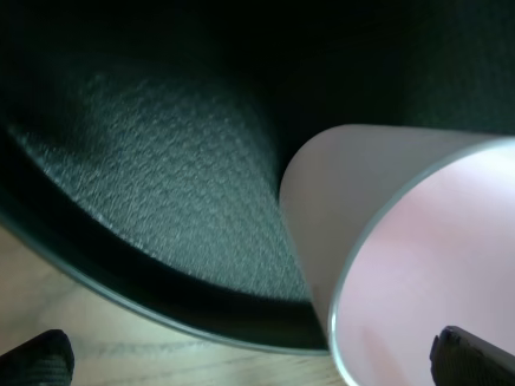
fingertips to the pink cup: 88 mm
